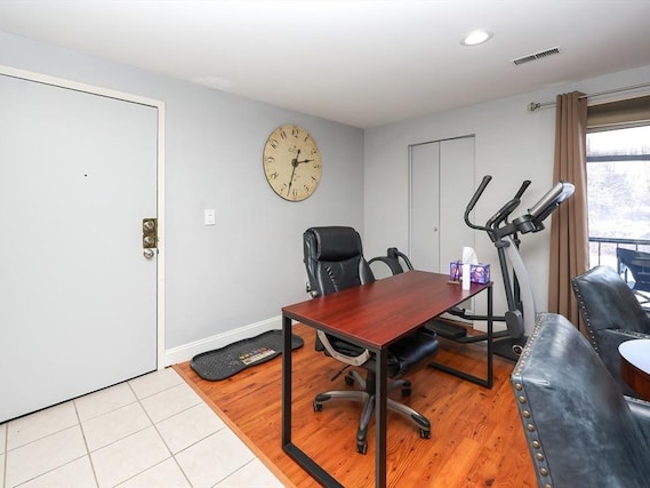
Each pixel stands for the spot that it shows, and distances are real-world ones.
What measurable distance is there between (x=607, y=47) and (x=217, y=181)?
2.86 metres

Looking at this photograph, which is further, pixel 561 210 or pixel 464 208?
pixel 464 208

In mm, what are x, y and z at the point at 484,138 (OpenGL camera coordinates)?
(1534, 1014, -3243)

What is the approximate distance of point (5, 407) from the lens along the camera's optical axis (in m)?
1.83

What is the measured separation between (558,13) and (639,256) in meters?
2.03

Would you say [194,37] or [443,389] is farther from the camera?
[443,389]

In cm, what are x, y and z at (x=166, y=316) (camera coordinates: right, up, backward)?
(-123, -56, -250)

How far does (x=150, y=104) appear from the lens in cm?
234

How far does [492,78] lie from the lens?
2.62 meters

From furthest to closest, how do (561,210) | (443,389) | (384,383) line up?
1. (561,210)
2. (443,389)
3. (384,383)

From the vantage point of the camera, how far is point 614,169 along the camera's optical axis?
2742 mm

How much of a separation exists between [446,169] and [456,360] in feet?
6.38

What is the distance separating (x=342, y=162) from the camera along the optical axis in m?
3.92

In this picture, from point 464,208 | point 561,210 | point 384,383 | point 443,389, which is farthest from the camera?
point 464,208

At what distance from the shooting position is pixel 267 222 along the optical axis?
318 centimetres

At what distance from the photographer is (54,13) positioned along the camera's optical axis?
1646 millimetres

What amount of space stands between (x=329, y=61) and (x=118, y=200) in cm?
173

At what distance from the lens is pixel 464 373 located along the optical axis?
8.14 ft

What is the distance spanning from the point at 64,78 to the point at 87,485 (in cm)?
224

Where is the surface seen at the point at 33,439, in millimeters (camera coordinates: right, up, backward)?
(-1570, -1051, -1715)

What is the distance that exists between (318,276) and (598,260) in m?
2.47

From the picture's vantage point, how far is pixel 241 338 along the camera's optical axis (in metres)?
3.00
